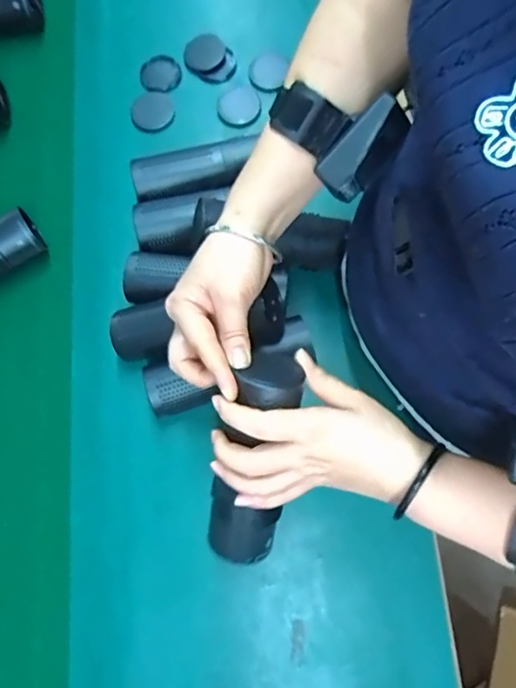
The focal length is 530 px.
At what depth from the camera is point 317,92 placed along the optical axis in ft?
1.184

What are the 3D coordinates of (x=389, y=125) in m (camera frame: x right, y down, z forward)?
(0.086, -0.145, 0.348)

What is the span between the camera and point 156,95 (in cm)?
63.1

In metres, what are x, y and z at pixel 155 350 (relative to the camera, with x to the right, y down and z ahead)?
(-0.098, 0.005, 0.502)

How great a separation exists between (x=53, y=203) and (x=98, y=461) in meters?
0.390

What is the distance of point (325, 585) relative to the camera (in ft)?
1.630

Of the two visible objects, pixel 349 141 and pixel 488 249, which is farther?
pixel 349 141

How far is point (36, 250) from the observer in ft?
1.892

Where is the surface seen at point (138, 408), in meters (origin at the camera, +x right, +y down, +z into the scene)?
(-0.128, 0.068, 0.569)

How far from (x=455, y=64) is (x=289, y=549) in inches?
17.28

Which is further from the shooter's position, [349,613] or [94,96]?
[94,96]

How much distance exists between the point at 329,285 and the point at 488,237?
0.354m

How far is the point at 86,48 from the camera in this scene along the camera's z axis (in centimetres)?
67.0

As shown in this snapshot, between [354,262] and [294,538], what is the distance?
0.273 metres

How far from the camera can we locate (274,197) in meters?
0.379

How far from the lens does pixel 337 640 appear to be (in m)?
0.488

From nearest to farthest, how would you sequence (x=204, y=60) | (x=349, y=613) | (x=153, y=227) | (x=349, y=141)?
(x=349, y=141)
(x=349, y=613)
(x=153, y=227)
(x=204, y=60)

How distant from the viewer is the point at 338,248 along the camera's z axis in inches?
20.80

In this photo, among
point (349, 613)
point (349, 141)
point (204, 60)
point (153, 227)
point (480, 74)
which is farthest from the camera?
point (204, 60)

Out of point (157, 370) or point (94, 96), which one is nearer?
point (157, 370)

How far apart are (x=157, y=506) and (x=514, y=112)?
1.529ft

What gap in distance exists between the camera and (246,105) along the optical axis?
24.90 inches

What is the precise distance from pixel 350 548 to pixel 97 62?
25.21 inches
